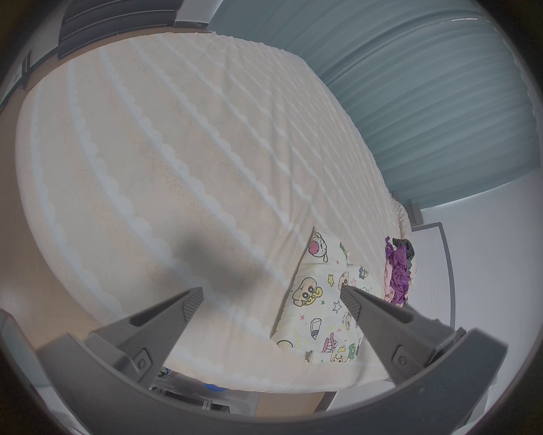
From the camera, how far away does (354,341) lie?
26.5cm

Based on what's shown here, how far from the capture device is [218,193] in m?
0.18

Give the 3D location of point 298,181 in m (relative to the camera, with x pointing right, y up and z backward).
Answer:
(0.055, 0.071, -0.286)

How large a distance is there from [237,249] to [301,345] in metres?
0.16

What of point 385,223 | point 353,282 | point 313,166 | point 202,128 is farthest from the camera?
point 385,223

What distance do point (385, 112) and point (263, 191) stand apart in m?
1.51

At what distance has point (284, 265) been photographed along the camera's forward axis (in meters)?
0.22

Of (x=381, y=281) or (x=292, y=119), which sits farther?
(x=381, y=281)

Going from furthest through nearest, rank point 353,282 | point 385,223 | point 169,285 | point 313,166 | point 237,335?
point 385,223 > point 313,166 > point 353,282 > point 237,335 > point 169,285

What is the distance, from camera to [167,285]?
0.398 ft

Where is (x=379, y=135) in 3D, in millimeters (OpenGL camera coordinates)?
(1023, 776, -1070)

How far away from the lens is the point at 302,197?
0.28 metres

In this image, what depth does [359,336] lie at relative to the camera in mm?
282

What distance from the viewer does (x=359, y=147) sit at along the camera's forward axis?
0.76 metres

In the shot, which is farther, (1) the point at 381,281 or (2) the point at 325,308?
(1) the point at 381,281

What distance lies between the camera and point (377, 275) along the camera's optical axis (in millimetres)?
480

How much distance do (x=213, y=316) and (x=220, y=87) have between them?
379 millimetres

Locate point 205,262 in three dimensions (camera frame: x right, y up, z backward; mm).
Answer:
(-72, -49, -152)

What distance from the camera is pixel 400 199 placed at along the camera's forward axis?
1443mm

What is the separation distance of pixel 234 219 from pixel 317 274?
5.83 inches

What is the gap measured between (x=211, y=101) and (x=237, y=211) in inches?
7.99

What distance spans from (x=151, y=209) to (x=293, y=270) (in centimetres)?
21.0

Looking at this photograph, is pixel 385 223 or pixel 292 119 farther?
pixel 385 223
